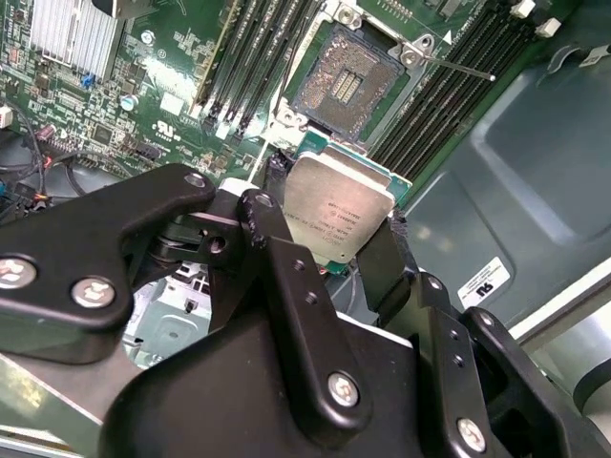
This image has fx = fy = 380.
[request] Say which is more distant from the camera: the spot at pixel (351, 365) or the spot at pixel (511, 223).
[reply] the spot at pixel (511, 223)
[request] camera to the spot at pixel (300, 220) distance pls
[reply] 148mm
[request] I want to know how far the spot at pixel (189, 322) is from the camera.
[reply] 258mm
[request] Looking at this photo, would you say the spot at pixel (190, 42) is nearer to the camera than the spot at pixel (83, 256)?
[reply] no
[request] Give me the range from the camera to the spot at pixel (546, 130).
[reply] 204mm
